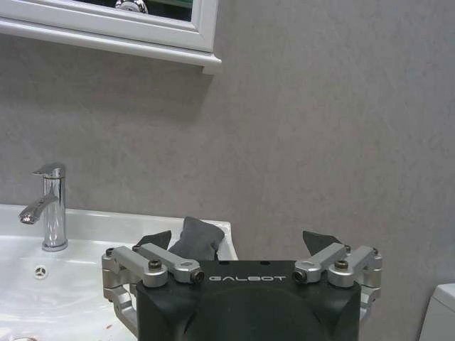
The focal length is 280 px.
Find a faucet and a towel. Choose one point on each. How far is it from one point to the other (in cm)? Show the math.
Faucet: pixel (49, 214), depth ≈ 55.7 cm
Towel: pixel (193, 238), depth ≈ 56.2 cm
Offset across the image ≈ 29.8 cm
Depth offset = 56.2 - 55.7 = 0.5 cm
Distance = sqrt(offset across the image^2 + depth offset^2) = sqrt(29.8^2 + 0.5^2) = 29.8 cm
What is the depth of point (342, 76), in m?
0.65
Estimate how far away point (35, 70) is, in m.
0.59
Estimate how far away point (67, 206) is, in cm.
64.5
